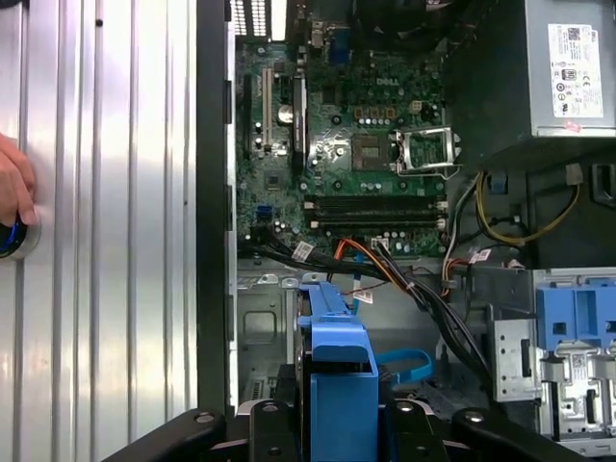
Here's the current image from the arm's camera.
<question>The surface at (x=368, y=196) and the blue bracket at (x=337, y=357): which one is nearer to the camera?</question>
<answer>the blue bracket at (x=337, y=357)</answer>
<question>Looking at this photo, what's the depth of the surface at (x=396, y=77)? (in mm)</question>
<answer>441 millimetres</answer>
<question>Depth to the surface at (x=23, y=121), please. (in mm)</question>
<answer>425 millimetres</answer>
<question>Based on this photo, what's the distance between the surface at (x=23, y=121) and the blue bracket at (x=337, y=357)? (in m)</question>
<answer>0.478 metres</answer>
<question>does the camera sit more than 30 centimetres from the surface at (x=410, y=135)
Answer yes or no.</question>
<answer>yes</answer>
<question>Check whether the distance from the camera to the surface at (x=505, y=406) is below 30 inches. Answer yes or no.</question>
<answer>yes</answer>
